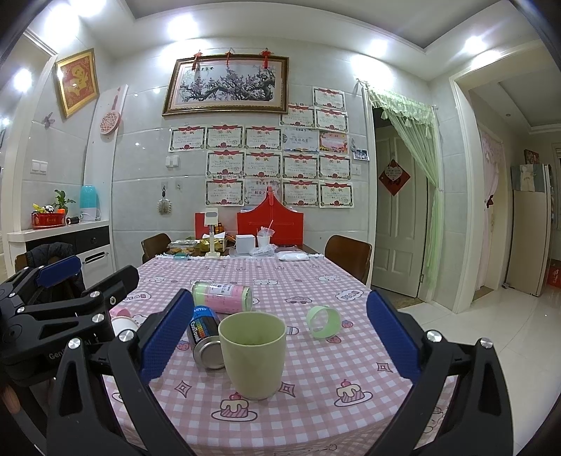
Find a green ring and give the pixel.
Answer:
(323, 322)

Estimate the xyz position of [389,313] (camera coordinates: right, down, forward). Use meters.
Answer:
(0.051, 0.038, 0.085)

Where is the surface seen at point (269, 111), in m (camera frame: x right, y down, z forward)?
(-0.072, -0.893, 1.455)

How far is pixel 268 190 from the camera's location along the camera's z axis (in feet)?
4.477

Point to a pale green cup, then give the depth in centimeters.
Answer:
(252, 354), 19.9 centimeters

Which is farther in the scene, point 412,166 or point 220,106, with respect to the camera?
point 412,166

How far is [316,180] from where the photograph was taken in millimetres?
1574

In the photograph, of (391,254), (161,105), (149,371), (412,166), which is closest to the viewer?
(149,371)

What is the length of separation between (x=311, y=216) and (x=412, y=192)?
136.4 cm

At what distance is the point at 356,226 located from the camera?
1.656 metres

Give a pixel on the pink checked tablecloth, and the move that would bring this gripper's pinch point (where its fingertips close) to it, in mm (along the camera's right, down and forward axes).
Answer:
(316, 414), offset (45, 188, 61)

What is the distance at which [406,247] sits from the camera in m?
2.163

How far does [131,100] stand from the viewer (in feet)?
4.238

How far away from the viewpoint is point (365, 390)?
0.729 feet

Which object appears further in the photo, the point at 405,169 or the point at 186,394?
the point at 405,169

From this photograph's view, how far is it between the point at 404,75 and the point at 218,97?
1961 mm

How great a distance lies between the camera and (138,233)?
1.425 meters

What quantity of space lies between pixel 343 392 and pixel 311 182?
147.2cm

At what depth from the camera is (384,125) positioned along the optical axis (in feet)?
7.334

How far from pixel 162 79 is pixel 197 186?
1.064 metres
